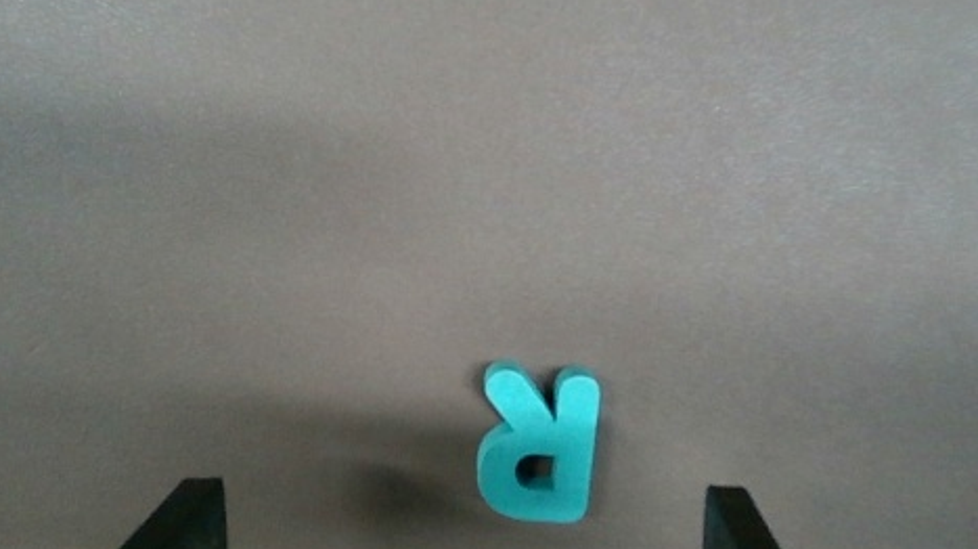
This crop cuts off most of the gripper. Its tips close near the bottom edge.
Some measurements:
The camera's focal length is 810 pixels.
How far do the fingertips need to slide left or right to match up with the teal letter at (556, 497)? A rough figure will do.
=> right by 0.02 metres
